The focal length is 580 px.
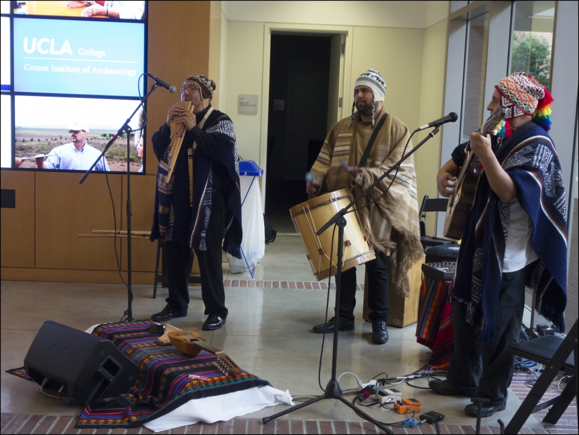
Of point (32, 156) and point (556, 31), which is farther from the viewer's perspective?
point (32, 156)

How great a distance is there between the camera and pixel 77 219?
4.77 metres

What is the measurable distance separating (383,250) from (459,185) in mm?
852

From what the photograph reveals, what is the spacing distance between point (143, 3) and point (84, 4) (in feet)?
1.50

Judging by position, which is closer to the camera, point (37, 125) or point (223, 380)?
point (223, 380)

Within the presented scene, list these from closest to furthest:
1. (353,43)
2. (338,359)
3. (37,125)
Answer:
(338,359) → (37,125) → (353,43)

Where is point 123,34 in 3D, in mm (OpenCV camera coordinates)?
(-1338, -1469, 4637)

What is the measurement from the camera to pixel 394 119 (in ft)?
11.9

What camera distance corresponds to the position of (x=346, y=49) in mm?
7246

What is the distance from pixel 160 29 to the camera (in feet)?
15.3

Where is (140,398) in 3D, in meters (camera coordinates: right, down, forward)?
(-0.68, 0.82, 2.62)

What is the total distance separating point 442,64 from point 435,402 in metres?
4.73

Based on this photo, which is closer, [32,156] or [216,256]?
[216,256]

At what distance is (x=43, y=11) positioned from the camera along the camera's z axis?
4574 mm

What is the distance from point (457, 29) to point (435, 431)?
4992mm

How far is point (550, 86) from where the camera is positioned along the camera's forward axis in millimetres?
3621

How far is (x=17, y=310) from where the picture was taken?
3906mm

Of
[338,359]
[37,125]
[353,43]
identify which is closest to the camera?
[338,359]

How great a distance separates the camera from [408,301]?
397 cm

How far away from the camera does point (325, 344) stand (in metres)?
3.65

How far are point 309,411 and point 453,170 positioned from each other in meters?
1.40

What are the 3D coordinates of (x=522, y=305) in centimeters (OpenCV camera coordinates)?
(107, 40, 265)

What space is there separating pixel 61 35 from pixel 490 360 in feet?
13.0
